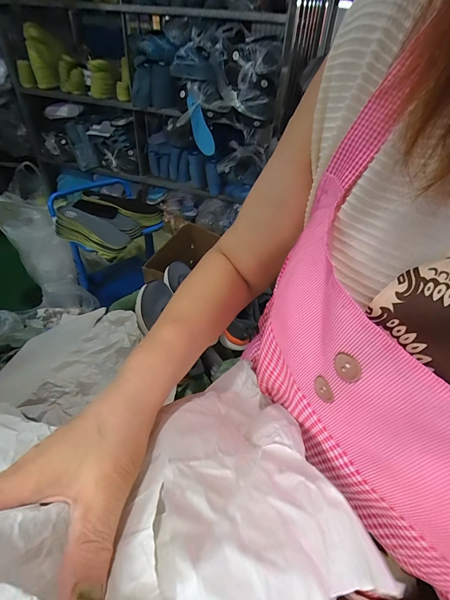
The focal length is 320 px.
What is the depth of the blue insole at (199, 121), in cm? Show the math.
Edges: (187, 94), (211, 156)
Actual span ≈ 29.3 cm
Apparent span = sqrt((211 - 187)^2 + (156 - 94)^2) = 66 px
Depth = focal length * actual span / apparent span = 320 * 29.3 / 66 = 142.1 cm
